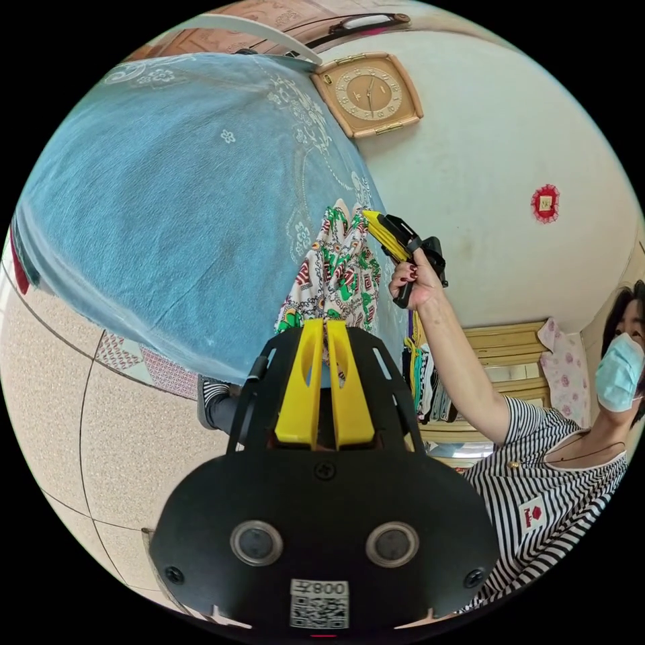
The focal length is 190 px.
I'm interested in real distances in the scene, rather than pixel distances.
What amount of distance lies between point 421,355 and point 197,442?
141.1 cm

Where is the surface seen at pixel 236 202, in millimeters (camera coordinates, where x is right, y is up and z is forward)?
(-113, 162, 193)

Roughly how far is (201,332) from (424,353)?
4.267 ft

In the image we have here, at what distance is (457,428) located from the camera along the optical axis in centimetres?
177.0

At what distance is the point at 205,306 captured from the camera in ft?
0.566

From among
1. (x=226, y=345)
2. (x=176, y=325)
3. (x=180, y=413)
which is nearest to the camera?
(x=176, y=325)

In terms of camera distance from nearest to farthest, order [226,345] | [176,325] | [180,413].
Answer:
1. [176,325]
2. [226,345]
3. [180,413]

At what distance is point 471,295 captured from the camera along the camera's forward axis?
66.23 inches

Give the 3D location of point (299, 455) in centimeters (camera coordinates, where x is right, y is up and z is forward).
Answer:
(-0.8, -4.0, 5.1)

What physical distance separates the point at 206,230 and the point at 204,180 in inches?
2.70

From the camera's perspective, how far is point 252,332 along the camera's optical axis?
0.222 meters

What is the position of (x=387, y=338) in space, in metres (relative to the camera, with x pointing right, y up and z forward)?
(0.288, -0.045, 0.838)

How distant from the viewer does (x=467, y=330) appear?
215.0 cm

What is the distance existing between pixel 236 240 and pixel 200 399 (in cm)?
78.9

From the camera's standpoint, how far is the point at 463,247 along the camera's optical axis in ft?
4.004

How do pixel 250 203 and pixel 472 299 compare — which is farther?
pixel 472 299

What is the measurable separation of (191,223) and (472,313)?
2.673 meters

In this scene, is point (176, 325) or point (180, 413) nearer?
point (176, 325)

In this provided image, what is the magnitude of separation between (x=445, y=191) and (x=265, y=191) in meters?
1.286

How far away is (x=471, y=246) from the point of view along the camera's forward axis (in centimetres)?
118.3

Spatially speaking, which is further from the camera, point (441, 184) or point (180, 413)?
point (441, 184)

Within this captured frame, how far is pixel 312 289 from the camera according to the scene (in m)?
0.286

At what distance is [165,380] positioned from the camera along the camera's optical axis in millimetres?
613
